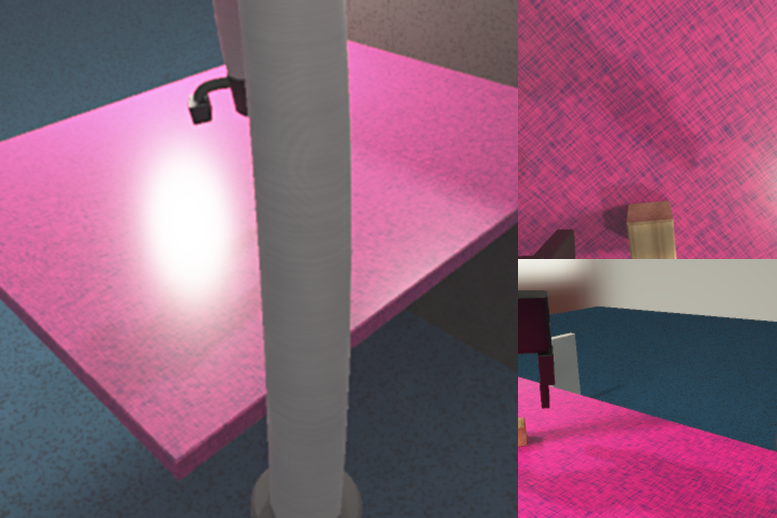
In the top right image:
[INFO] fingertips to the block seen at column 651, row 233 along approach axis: 31 mm.
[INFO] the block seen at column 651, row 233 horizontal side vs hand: Left.
